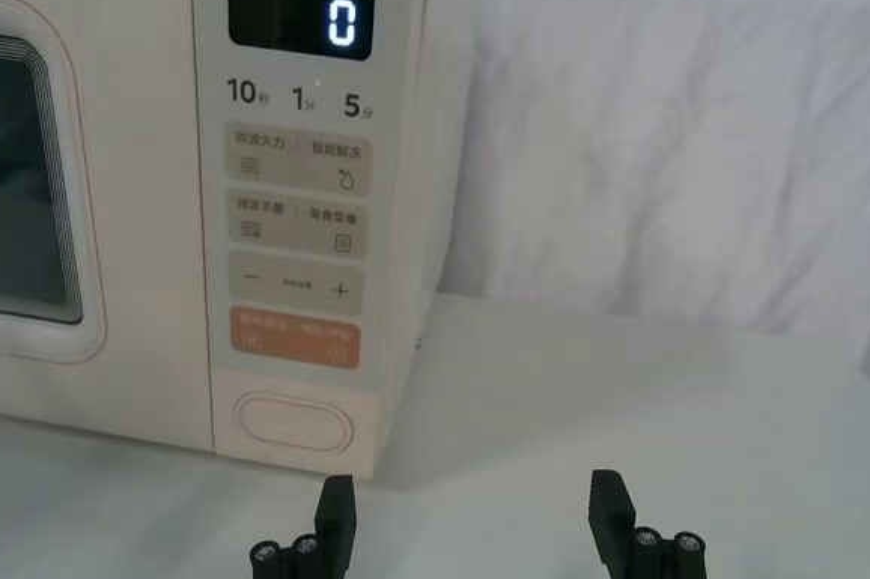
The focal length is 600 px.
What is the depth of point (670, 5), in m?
0.506
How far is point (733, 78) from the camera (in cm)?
52.3
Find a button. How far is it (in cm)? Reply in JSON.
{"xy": [276, 418], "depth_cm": 27.9}
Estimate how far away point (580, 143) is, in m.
0.554
